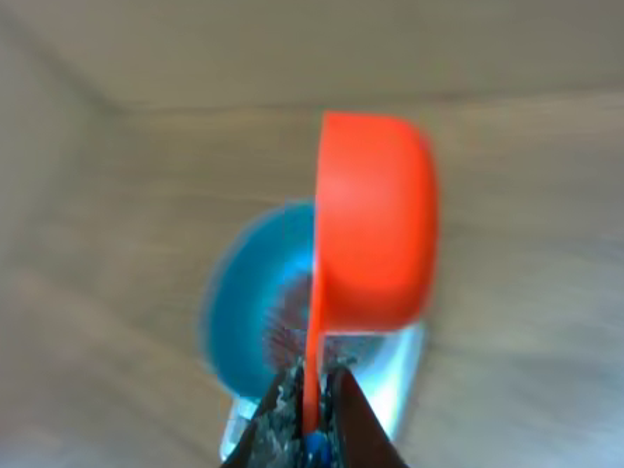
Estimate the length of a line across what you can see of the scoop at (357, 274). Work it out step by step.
True size ≈ 2.6 cm
Edge pixels: (315, 272), (431, 280)
Size in pixels = √((431 - 315)² + (280 - 272)²) = 116 px
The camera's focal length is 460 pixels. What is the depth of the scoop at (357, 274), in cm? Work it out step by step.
Distance = focal length × true size / size in pixels = 460 × 2.6 / 116 = 10.3 cm
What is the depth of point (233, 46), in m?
0.59
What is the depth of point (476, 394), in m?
0.35
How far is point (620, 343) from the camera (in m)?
0.32
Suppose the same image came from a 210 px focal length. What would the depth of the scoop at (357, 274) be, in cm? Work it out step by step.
Distance = focal length × true size / size in pixels = 210 × 2.6 / 116 = 4.7 cm
